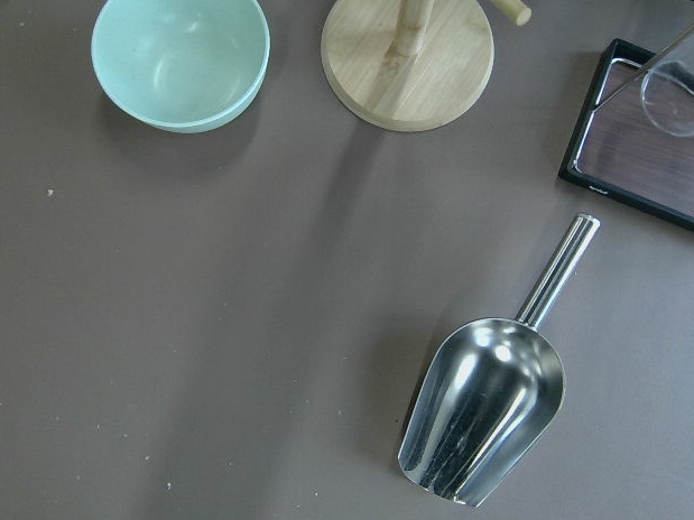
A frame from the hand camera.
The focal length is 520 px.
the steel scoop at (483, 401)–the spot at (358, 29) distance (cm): 32.4
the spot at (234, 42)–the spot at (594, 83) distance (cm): 30.8
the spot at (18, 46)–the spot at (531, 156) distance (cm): 45.5
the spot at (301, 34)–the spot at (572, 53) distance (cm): 24.1
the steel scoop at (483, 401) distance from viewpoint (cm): 38.8
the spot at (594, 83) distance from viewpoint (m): 0.447
